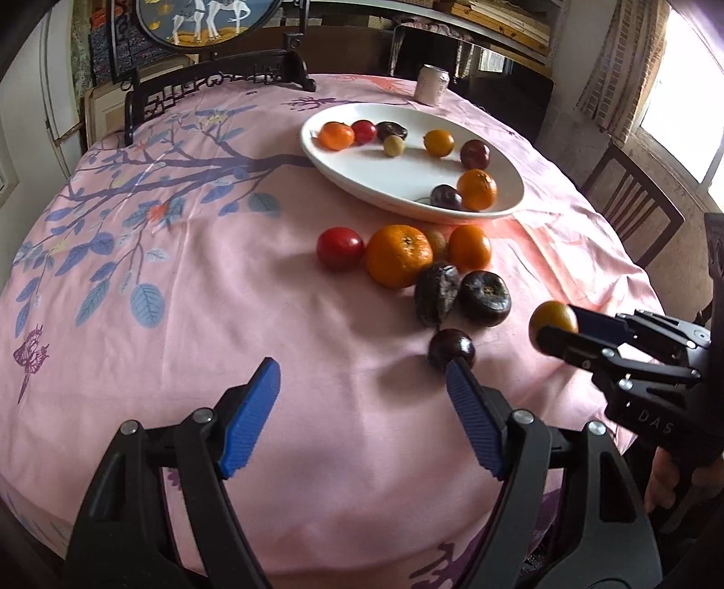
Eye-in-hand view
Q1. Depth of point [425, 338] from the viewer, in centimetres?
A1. Around 17.2 cm.

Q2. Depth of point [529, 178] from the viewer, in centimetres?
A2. Around 34.2 cm.

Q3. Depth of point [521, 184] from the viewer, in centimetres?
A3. Around 26.3 cm.

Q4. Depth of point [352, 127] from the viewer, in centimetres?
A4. Around 28.5 cm.

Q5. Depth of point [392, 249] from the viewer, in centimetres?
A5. Around 17.2 cm.

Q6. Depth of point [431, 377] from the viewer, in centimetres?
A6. Around 15.6 cm.

